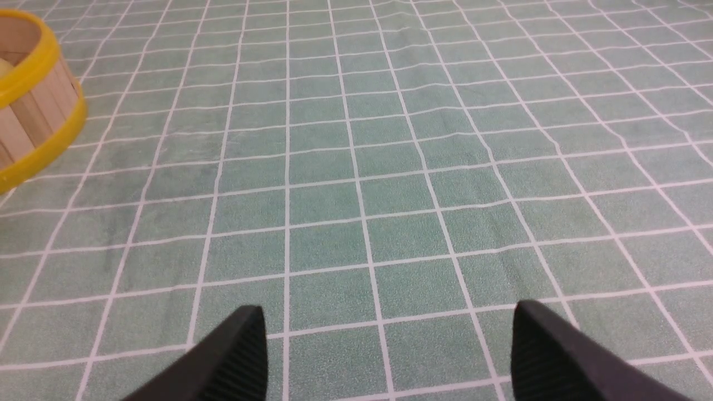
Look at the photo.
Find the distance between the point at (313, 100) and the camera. ~43.2 cm.
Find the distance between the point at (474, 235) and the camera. ~30.1 cm.
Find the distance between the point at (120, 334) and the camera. ~26.2 cm.
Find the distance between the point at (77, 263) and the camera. ~30.1 cm.
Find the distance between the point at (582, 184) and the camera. ~33.2 cm.
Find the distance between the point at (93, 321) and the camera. ~26.9 cm.
